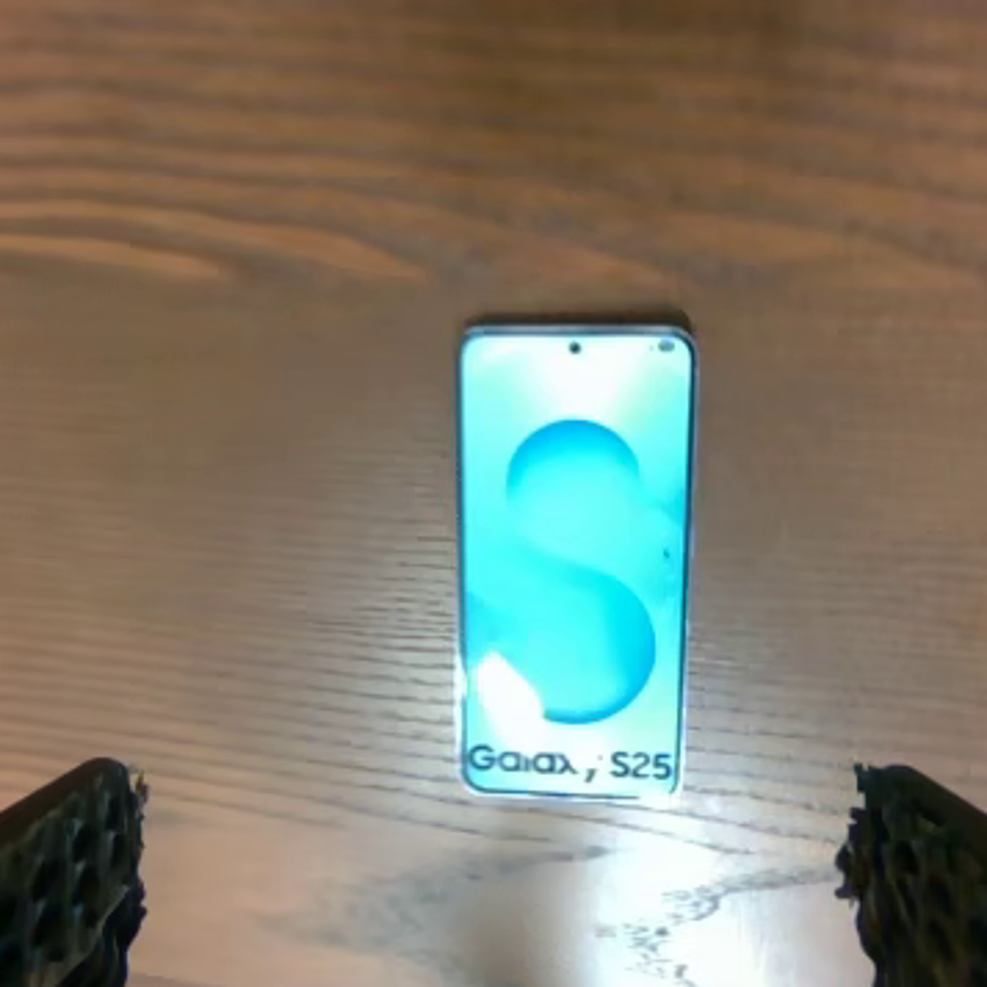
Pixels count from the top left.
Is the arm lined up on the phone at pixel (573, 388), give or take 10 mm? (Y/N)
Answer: N
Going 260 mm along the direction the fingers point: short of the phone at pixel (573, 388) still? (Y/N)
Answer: N
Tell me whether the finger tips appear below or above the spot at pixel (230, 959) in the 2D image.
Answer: above
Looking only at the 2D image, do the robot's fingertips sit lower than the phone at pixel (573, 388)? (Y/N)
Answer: Y
